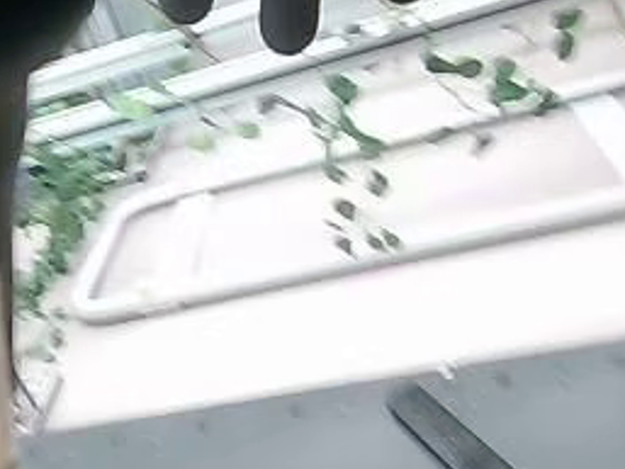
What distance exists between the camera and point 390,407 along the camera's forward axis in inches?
28.59

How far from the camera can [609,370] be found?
2.267 ft

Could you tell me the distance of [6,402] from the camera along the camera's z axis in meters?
0.076

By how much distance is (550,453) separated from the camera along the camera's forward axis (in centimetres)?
64.4

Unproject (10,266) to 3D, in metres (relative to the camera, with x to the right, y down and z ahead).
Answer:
(-0.029, 0.003, 0.072)

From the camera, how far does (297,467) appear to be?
2.304 feet

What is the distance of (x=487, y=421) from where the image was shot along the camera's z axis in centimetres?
68.4

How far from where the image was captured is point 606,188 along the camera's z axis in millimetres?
1215

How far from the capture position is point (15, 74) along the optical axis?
0.057m

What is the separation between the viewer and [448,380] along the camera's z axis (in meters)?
0.733
